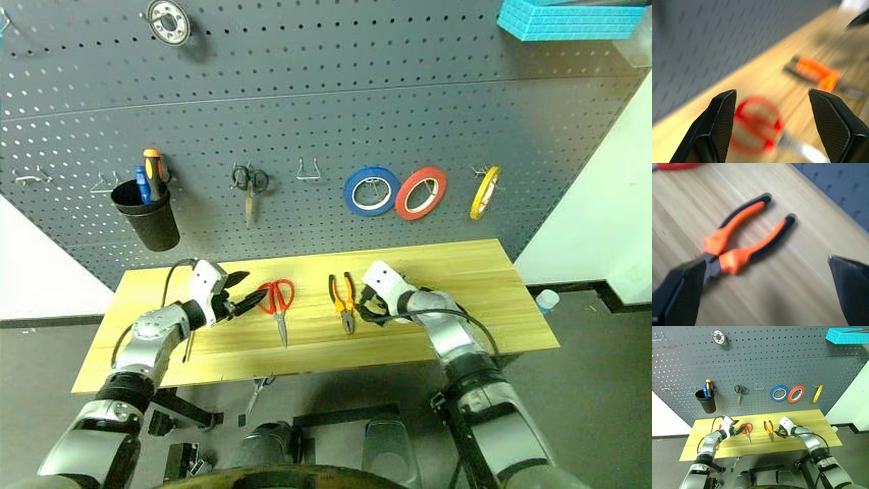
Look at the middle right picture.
**Question:** How far is the pliers at (731, 260) from the surface at (765, 261) in centimeters?
**Answer:** 4.0 centimeters

**Question:** the camera and the pliers at (731, 260) more than 10 centimeters apart? Answer yes or no.
**Answer:** yes

**Question:** Quick one: depth of the surface at (826, 253) in centimeters?
**Answer:** 20.9 centimeters

**Question:** How far is the surface at (800, 186) to the surface at (782, 209) in centimeters?
**Answer:** 5.0 centimeters

